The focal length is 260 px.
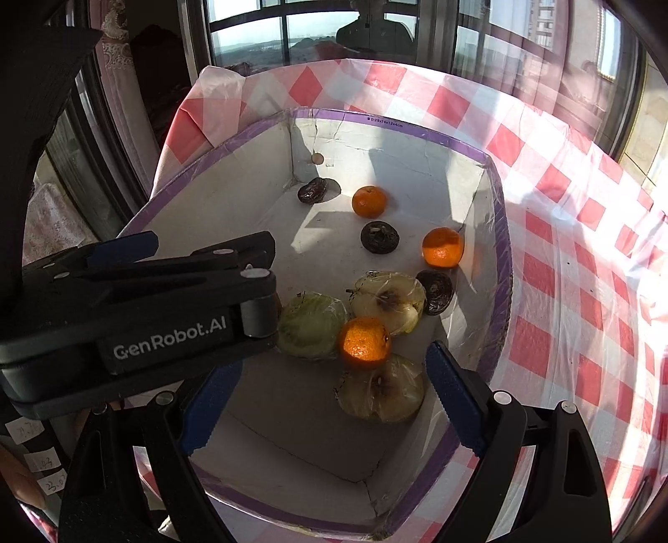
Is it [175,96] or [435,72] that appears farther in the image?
[175,96]

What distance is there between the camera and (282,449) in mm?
168

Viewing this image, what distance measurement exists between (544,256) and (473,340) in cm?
27.3

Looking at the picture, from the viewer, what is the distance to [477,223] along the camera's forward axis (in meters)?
0.211

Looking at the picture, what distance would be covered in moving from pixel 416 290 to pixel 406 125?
175mm

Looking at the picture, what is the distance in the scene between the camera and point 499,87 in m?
0.412

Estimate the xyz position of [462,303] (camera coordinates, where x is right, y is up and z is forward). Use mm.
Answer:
(103, -20, 190)

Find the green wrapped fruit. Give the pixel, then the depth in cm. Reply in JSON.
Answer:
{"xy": [311, 325], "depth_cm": 19.6}

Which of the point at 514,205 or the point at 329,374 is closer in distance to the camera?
the point at 329,374

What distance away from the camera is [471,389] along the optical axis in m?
0.073

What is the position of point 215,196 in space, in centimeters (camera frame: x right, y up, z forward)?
(-12.2, 8.4, 23.5)

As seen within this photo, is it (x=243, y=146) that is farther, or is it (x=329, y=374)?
(x=243, y=146)

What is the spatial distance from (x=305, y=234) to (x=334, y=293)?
0.087 m

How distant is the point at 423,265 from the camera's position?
0.268 metres

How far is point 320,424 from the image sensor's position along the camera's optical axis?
181mm

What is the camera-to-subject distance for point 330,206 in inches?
12.76

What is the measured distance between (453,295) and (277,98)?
29.6cm

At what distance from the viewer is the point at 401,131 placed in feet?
0.792

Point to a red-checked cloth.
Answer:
(585,251)

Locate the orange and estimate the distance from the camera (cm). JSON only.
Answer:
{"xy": [364, 343], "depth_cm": 16.8}
